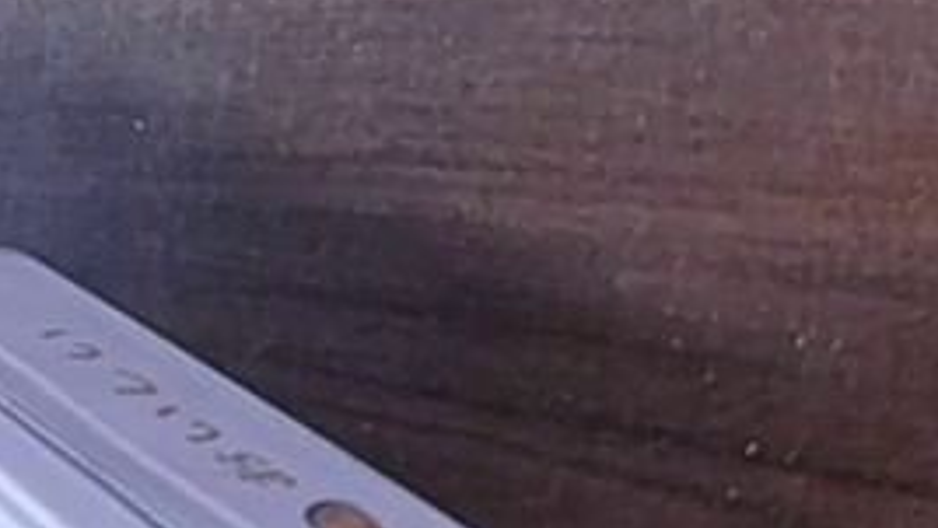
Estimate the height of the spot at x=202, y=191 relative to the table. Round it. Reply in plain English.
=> Measured up from the table, the spot at x=202, y=191 is at 0 cm.
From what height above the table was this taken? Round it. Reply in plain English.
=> The camera is 17 cm above the table.
